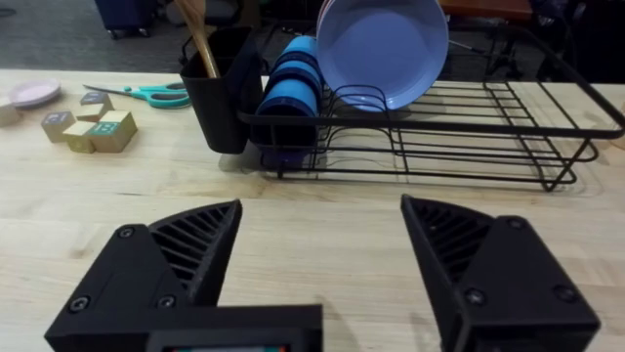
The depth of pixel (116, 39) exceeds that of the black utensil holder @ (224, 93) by 258.1 centimetres.
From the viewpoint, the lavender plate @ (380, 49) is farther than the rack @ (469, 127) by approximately 16.1 centimetres.
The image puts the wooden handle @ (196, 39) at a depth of 40.3 centimetres.
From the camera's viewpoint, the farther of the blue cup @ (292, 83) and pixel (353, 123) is the blue cup @ (292, 83).
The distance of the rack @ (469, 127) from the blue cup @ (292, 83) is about 20.6 centimetres.
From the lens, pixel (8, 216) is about 38.4 centimetres away.
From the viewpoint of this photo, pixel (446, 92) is 59.5 centimetres away.
